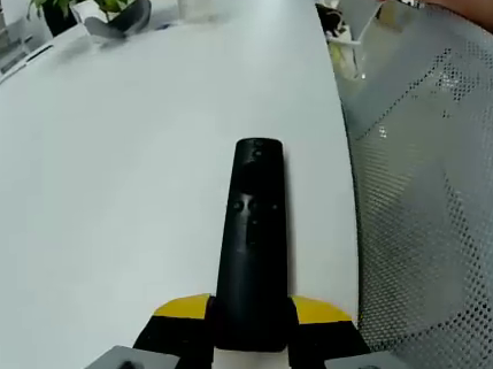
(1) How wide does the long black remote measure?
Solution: 36 mm or so.
